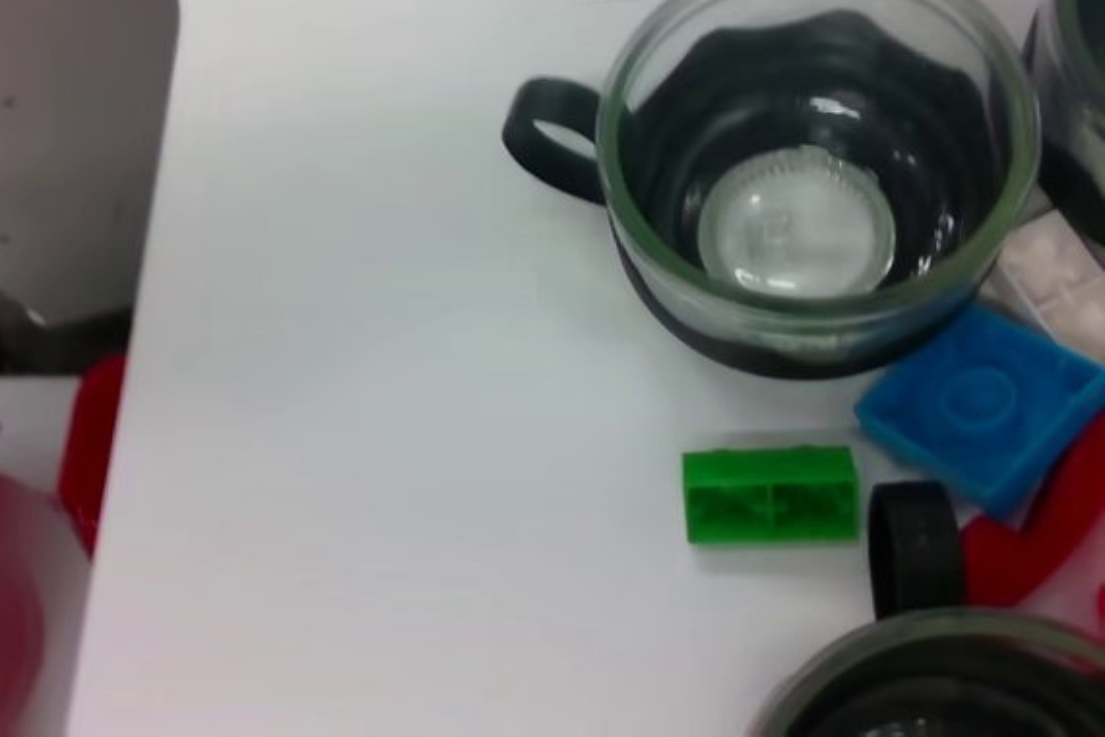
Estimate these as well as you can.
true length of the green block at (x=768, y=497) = 3.2 centimeters
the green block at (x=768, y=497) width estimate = 1.8 centimeters
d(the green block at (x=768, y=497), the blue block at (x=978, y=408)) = 4.3 centimeters
